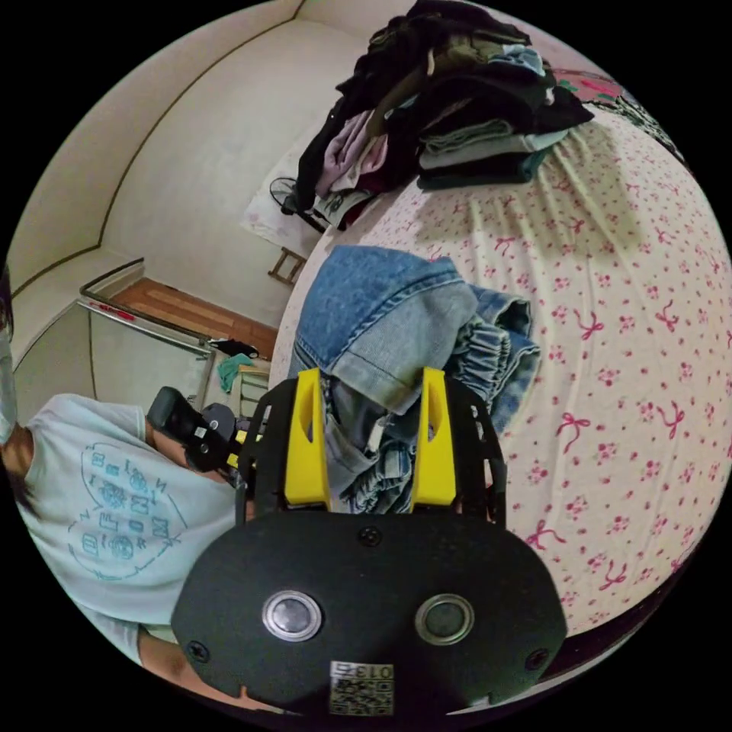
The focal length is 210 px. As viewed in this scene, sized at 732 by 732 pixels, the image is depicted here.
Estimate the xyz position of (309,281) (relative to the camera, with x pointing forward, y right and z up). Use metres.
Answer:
(0.869, -0.259, 0.400)

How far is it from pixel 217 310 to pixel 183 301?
16.15 inches

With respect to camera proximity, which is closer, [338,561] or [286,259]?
[338,561]

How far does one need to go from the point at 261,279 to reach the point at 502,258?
2497 mm

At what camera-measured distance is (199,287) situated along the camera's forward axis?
6.090 ft

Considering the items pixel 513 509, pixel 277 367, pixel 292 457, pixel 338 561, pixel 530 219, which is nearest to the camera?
pixel 338 561

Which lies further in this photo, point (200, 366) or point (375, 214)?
point (200, 366)

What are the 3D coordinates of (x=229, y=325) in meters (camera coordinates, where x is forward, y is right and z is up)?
(1.934, -1.444, 0.499)

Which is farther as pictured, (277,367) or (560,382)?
(277,367)

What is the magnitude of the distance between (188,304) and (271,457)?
255.6 cm

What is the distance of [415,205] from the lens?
0.437 metres

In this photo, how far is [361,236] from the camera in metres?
0.604

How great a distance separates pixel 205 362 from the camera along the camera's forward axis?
1.288 metres

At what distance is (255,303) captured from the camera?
7.377 feet

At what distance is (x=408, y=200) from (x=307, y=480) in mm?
660

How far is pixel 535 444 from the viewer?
0.532ft

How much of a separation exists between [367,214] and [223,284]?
2.140 meters

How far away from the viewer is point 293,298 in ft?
3.090

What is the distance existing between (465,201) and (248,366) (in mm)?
1407

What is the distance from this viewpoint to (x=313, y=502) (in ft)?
0.196

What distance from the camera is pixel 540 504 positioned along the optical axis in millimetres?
137

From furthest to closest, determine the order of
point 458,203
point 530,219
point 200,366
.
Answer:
point 200,366 → point 458,203 → point 530,219

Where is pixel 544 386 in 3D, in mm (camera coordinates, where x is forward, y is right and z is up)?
(170, 176, -13)
